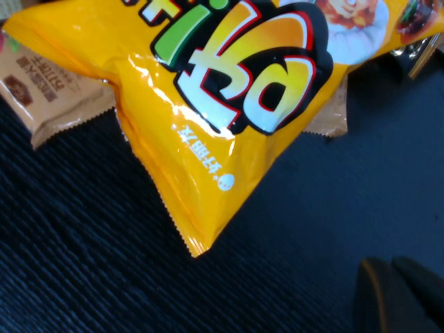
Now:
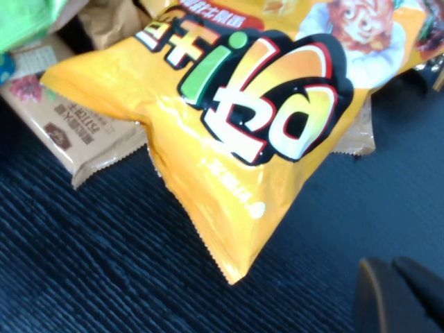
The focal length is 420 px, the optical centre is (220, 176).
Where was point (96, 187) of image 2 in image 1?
[57, 150]
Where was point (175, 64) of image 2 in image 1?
[150, 20]
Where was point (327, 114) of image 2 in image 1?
[304, 88]
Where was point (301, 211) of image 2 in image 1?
[270, 189]
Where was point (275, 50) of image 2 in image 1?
[256, 15]
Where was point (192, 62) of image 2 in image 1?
[168, 20]
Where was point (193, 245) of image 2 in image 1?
[157, 215]
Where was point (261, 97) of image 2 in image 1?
[239, 64]
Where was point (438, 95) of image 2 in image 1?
[413, 84]
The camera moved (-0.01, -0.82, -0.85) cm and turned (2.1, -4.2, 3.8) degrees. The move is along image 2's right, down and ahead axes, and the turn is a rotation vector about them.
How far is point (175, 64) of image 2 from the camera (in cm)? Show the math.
Match in image 1: (150, 20)
Lens distortion: small
Corrected for the turn = (150, 20) rotated by (-2.1, 4.2, -3.8) degrees = (173, 43)
Parallax in y = 43 - 64 = -21 px
Pixels from centre = 43 - 176 = -133 px
Depth = (focal length * move down - pixels from centre * move ahead) / parallax = (420 * (-0.82) - (-133) * (-0.85)) / (-21) = (-344.4 - 113.05) / (-21) = -457.45 / (-21) = 21.8 cm
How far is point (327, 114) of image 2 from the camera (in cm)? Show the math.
Match in image 1: (304, 88)
Lens distortion: small
Corrected for the turn = (304, 88) rotated by (-2.1, 4.2, -3.8) degrees = (330, 96)
Parallax in y = 96 - 114 = -18 px
Pixels from centre = 96 - 176 = -80 px
Depth = (focal length * move down - pixels from centre * move ahead) / parallax = (420 * (-0.82) - (-80) * (-0.85)) / (-18) = (-344.4 - 68) / (-18) = -412.4 / (-18) = 22.9 cm
